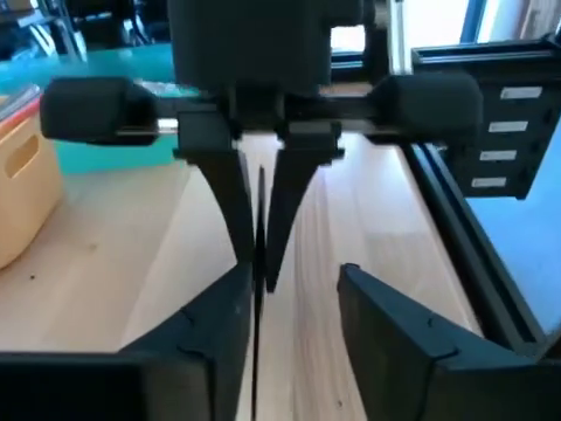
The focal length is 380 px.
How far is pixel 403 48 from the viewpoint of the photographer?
42.0 cm

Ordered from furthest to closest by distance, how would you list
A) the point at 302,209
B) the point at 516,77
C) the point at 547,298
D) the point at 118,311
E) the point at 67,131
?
the point at 547,298, the point at 516,77, the point at 302,209, the point at 118,311, the point at 67,131

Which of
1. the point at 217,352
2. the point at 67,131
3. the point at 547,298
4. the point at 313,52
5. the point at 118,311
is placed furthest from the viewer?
the point at 547,298

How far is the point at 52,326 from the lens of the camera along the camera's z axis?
0.212 m

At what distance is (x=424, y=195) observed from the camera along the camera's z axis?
308 mm

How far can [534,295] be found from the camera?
1256 mm

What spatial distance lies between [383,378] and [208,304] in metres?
0.038

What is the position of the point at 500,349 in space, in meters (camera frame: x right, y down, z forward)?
(0.036, 0.023, 0.064)

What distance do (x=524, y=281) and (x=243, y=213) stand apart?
4.635 ft

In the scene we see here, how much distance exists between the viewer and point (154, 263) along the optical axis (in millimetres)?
251

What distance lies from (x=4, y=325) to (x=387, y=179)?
0.292 m

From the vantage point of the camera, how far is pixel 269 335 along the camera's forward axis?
20.4 centimetres

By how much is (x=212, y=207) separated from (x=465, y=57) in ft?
1.306

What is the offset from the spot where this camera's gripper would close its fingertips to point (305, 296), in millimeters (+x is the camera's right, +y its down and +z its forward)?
(11, 31, 115)

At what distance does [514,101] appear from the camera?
49.7cm

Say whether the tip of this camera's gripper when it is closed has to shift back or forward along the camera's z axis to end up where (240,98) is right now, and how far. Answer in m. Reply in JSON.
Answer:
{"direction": "forward", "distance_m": 0.054}

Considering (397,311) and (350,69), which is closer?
(397,311)

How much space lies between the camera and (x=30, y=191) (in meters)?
0.259

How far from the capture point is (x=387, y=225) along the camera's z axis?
274mm

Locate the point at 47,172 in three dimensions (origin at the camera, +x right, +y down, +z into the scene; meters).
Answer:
(-0.181, -0.030, 0.282)

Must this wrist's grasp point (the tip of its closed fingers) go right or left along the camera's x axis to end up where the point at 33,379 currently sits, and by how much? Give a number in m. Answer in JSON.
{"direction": "left", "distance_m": 0.027}

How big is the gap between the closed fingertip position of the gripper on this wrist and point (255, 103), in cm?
8.7

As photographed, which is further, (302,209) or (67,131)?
(302,209)

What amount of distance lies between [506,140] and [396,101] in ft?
1.462

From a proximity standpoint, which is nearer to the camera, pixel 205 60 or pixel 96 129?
pixel 205 60

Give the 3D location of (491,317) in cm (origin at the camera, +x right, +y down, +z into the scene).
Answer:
(11.2, 5.7, 20.6)

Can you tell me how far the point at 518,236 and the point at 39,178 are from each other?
5.325 ft
